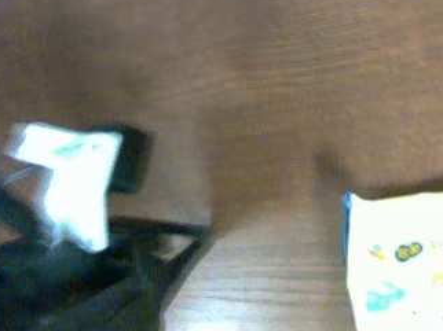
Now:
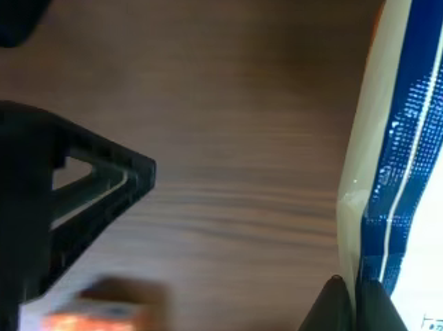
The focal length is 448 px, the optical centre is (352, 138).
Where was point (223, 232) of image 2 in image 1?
[243, 299]
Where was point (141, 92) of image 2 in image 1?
[175, 200]
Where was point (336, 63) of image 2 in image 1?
[301, 159]
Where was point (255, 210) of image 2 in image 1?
[263, 279]
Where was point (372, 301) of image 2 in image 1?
on the gripper
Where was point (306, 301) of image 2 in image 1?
out of view
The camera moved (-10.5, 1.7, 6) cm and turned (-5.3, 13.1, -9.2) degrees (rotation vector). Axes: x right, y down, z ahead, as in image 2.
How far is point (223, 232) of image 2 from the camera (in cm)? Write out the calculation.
Match in image 1: (243, 299)
Lens distortion: small
Corrected for the turn = (243, 299) rotated by (5.3, -13.1, 9.2) degrees = (108, 237)
Disparity in x = 108 - 223 = -115 px
Pixels from centre = 108 - 352 = -244 px
Depth = (focal length * move right - pixels from centre * move ahead) / disparity = (448 * (-10.5) - (-244) * 6) / (-115) = (-4704 - (-1464)) / (-115) = -3240 / (-115) = 28.2 cm
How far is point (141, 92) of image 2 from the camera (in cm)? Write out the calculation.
Match in image 1: (175, 200)
Lens distortion: small
Corrected for the turn = (175, 200) rotated by (5.3, -13.1, 9.2) degrees = (39, 122)
Disparity in x = 39 - 141 = -102 px
Pixels from centre = 39 - 352 = -313 px
Depth = (focal length * move right - pixels from centre * move ahead) / disparity = (448 * (-10.5) - (-313) * 6) / (-102) = (-4704 - (-1878)) / (-102) = -2826 / (-102) = 27.7 cm
